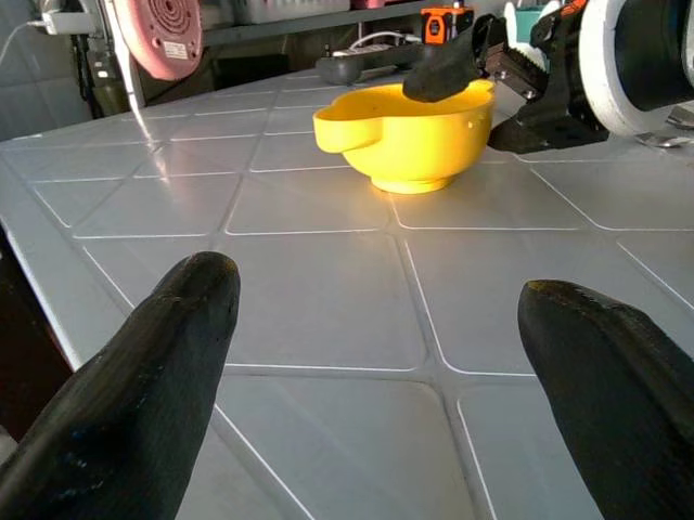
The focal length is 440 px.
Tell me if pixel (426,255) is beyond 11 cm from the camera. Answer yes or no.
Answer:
Yes.
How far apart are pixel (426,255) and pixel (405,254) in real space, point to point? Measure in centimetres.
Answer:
Roughly 1.1 cm.
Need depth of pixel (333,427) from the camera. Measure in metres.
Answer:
Roughly 0.140 m.
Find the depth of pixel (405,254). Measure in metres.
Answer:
Roughly 0.229 m.
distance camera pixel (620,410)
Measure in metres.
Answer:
Roughly 0.067 m.
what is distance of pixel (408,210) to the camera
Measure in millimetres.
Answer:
Roughly 271 mm.
